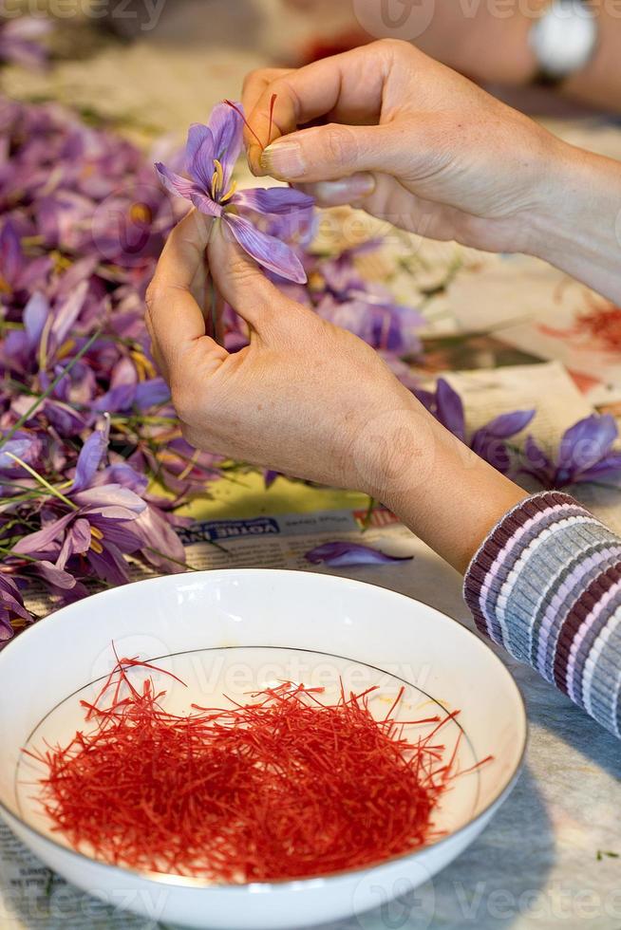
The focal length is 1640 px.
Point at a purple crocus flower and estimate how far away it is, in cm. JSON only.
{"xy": [234, 202], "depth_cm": 60.8}
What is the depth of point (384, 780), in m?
0.536
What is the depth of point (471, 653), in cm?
55.4
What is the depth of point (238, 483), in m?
0.730
